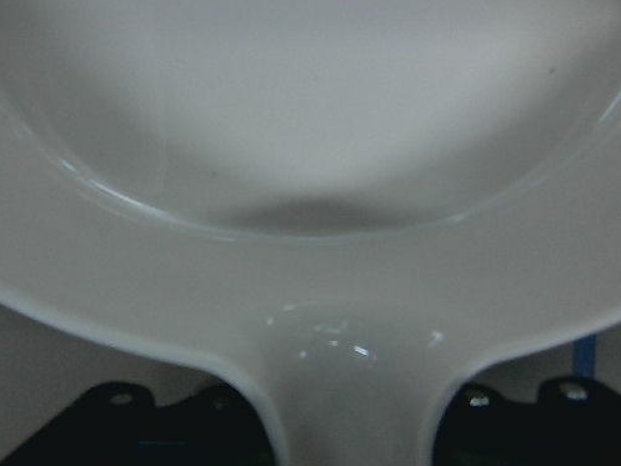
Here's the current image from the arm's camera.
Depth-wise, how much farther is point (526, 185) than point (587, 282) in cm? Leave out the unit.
3
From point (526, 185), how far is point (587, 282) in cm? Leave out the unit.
4
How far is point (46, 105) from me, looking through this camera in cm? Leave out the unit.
17
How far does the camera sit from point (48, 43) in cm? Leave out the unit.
16
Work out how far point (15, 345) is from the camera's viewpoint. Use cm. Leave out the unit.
19
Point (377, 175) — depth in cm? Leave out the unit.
18
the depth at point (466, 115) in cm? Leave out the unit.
18
